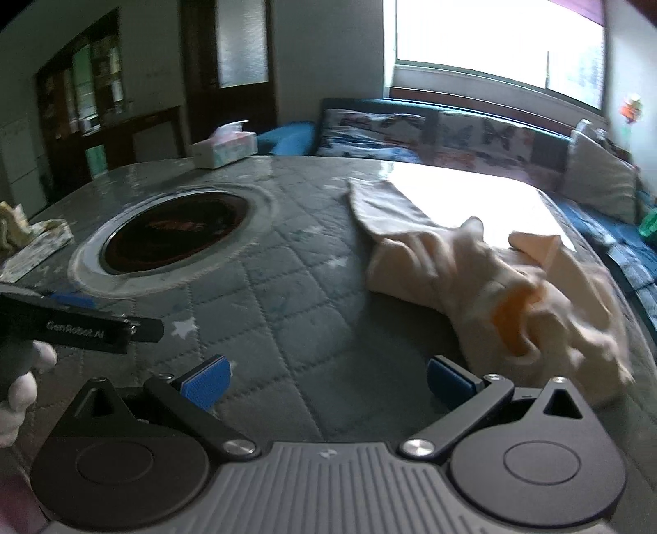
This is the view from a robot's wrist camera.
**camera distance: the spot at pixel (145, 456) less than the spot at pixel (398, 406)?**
Yes.

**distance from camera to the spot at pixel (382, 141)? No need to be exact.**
The distance from the camera to the spot at pixel (382, 141) is 1.6 m.

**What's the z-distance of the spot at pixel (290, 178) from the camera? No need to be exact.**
The depth of the spot at pixel (290, 178) is 0.5 m.

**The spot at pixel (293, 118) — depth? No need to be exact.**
The distance between the camera and the spot at pixel (293, 118) comes out to 1.9 m.

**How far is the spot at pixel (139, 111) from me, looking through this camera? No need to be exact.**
The estimated depth of the spot at pixel (139, 111) from the camera is 2.1 m.

